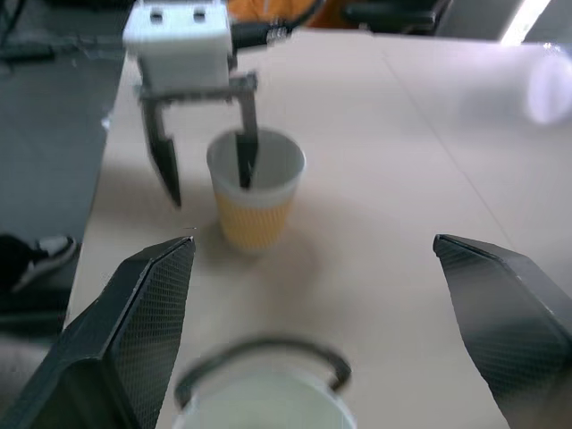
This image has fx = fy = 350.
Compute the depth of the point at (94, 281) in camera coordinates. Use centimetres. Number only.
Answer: 27.6
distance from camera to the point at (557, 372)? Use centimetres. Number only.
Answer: 6.0
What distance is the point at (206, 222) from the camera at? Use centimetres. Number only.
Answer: 31.8
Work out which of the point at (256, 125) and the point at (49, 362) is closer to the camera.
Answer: point at (49, 362)
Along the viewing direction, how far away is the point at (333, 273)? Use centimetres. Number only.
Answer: 30.4
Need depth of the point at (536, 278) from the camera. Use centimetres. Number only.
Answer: 6.9
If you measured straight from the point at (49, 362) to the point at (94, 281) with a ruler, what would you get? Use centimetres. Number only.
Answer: 24.6
